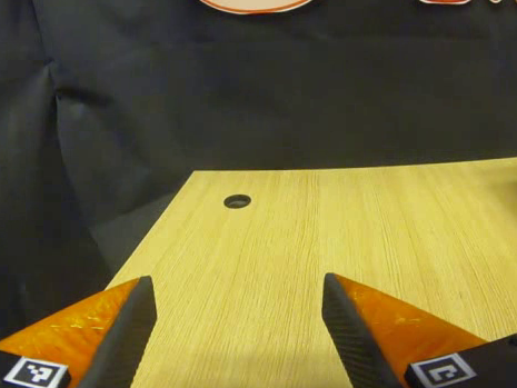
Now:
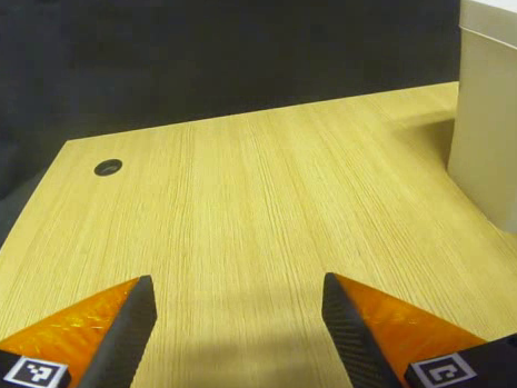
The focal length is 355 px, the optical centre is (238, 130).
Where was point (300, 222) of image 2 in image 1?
[414, 269]
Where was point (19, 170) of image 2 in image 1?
[146, 191]
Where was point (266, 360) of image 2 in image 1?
hidden
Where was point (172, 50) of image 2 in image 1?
[316, 102]
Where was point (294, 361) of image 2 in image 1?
hidden
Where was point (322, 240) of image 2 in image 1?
[431, 285]
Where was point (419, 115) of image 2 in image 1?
out of view
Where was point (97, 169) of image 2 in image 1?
[226, 201]
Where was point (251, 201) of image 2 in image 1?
[373, 247]
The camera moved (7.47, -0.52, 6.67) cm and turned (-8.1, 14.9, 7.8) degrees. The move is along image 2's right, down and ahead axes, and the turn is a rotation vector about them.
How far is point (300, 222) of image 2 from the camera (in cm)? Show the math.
Match in image 1: (414, 269)
Lens distortion: too large to triangulate
Depth ≈ 45.4 cm
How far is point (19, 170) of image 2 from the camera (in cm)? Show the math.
Match in image 1: (146, 191)
Lens distortion: too large to triangulate
Depth ≈ 63.5 cm
